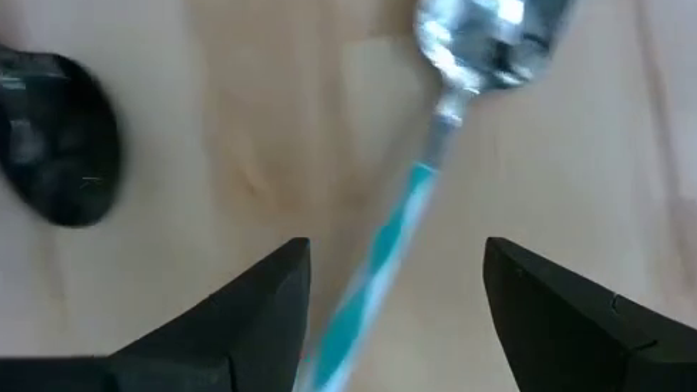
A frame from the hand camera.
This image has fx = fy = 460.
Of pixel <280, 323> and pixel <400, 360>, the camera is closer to pixel <280, 323>.
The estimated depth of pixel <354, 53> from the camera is 136 mm.
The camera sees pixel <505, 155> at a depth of 142 mm.
